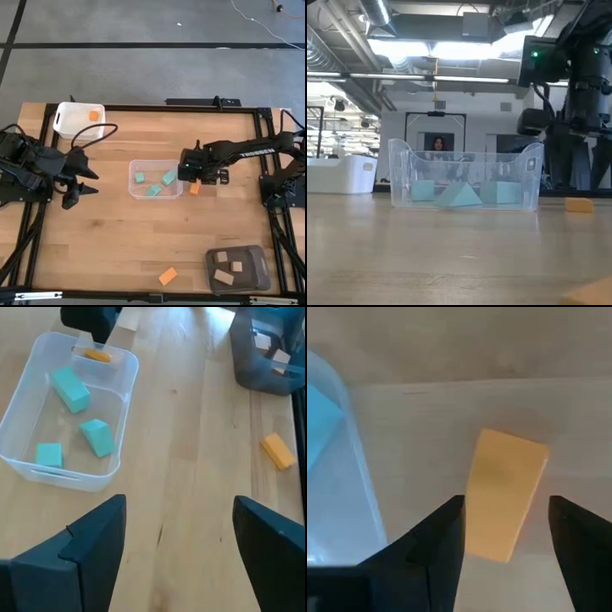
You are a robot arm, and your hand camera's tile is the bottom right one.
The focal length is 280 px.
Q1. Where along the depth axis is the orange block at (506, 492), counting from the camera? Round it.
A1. 12 centimeters

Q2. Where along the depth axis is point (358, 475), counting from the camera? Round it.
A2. 16 centimeters

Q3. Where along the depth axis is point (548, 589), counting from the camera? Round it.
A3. 16 centimeters

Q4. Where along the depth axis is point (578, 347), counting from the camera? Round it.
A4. 10 centimeters

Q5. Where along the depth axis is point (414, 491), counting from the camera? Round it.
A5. 15 centimeters

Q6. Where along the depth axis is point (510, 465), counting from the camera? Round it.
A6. 11 centimeters

